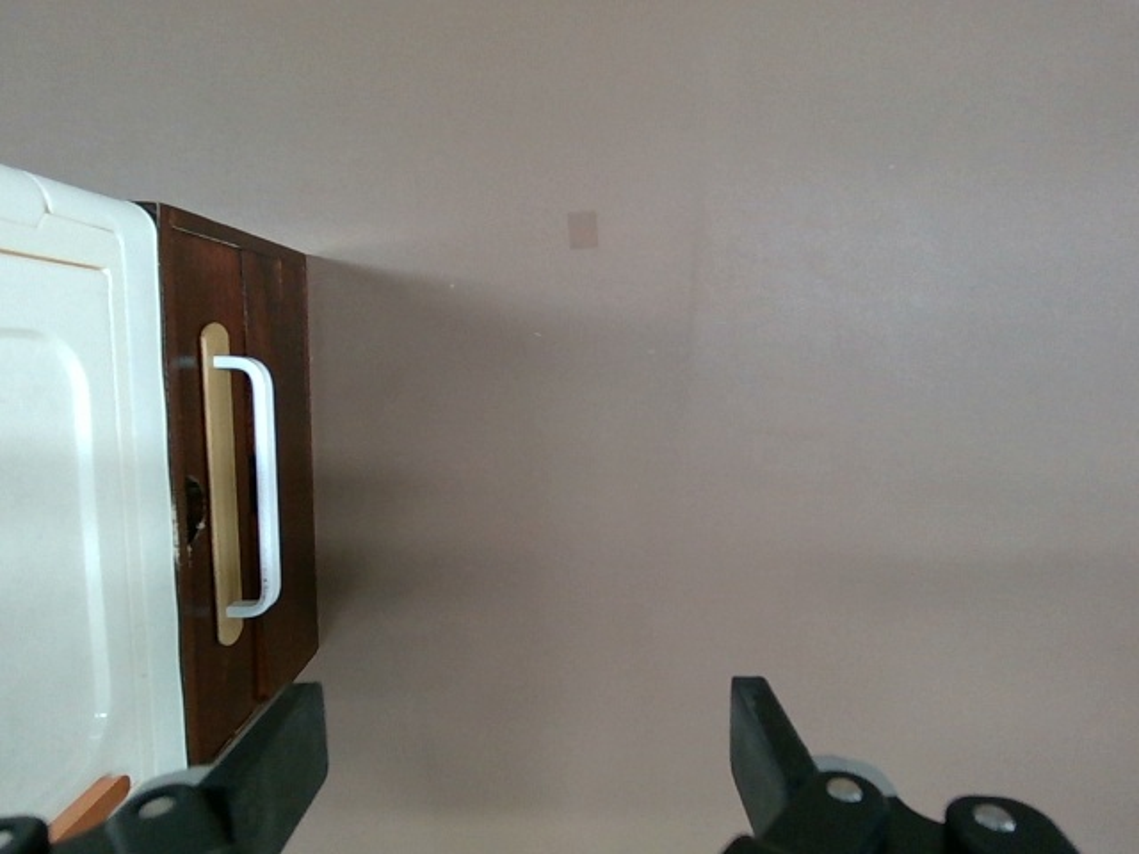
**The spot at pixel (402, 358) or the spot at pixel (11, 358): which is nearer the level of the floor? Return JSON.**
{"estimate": "spot at pixel (402, 358)"}

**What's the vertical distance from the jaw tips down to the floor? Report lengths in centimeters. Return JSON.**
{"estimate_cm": 43.2}

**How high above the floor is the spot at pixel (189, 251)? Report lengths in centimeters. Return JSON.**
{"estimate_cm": 17.1}

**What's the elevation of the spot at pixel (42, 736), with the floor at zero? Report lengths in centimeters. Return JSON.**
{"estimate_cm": 30.2}

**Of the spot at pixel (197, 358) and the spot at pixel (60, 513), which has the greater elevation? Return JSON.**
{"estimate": "spot at pixel (60, 513)"}

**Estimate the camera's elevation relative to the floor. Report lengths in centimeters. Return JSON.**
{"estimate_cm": 58.6}

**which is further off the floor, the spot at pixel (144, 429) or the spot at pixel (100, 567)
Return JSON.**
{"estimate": "spot at pixel (100, 567)"}

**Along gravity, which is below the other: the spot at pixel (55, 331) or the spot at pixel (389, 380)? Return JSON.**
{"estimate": "spot at pixel (389, 380)"}

